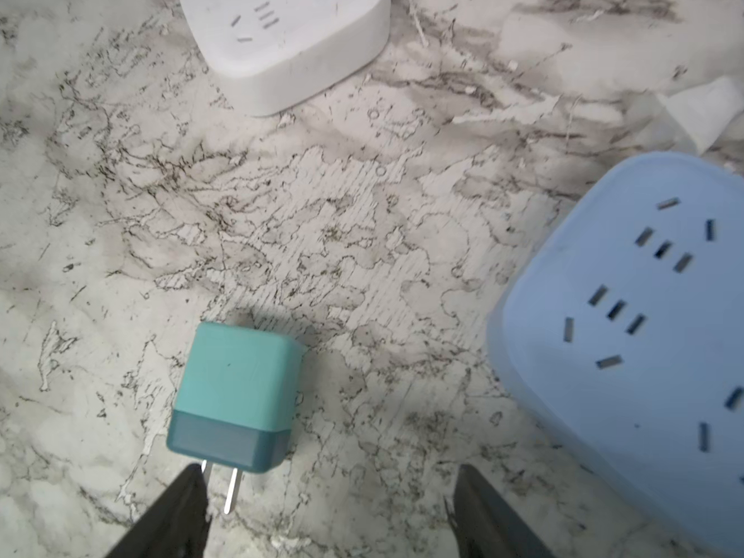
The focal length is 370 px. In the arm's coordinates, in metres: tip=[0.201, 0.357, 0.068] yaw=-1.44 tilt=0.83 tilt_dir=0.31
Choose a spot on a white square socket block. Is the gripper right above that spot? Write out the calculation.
White square socket block: pixel (287, 16)
Where the gripper would land: (364, 467)
Gap right in the image ≈ -0.028 m
Gap up in the image ≈ 0.186 m
Image right, in the arm's axes = (cos(yaw), sin(yaw)) = (cos(-1.44), sin(-1.44)) = (0.130, -0.991)
Image up, in the arm's axes = (-sin(yaw), cos(yaw)) = (0.991, 0.130)
Move = gap right × image right + gap up × image up = -0.028 × (0.130, -0.991) + 0.186 × (0.991, 0.130) = (0.181, 0.052) m
New position = tip + move = (0.201, 0.357) + (0.181, 0.052) = (0.382, 0.409) m
Length of the move = √(0.181² + 0.052²) = 0.188 m
Lined up (within 0.02 m)? 0.188 ≥ 0.02, so no
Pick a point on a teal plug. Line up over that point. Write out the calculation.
Teal plug: pixel (235, 404)
Where the gripper would land: (364, 467)
Gap right in the image ≈ -0.043 m
Gap up in the image ≈ 0.021 m
Image right, in the arm's axes = (cos(yaw), sin(yaw)) = (cos(-1.44), sin(-1.44)) = (0.130, -0.991)
Image up, in the arm's axes = (-sin(yaw), cos(yaw)) = (0.991, 0.130)
Move = gap right × image right + gap up × image up = -0.043 × (0.130, -0.991) + 0.021 × (0.991, 0.130) = (0.015, 0.045) m
New position = tip + move = (0.201, 0.357) + (0.015, 0.045) = (0.216, 0.402) m
Length of the move = √(0.015² + 0.045²) = 0.047 m
Already lined up (within 0.02 m)? 0.047 ≥ 0.02, so no
